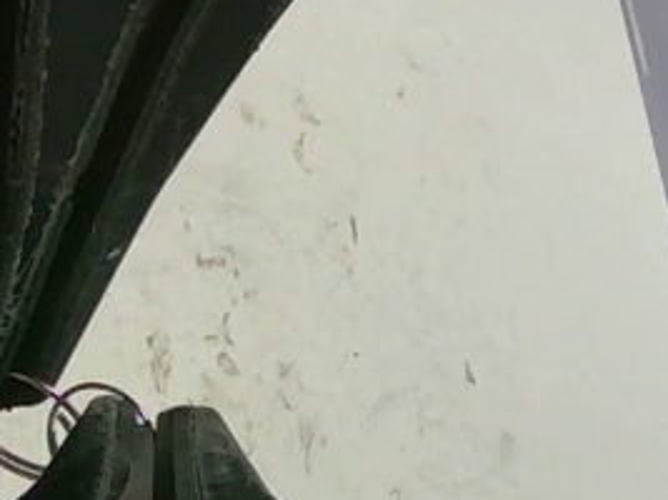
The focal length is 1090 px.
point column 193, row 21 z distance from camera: 128 mm
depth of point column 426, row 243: 520 mm
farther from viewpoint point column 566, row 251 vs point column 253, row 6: point column 566, row 251
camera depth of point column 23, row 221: 128 mm
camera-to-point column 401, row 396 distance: 468 mm
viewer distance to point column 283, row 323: 422 mm
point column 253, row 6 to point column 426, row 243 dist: 391 mm
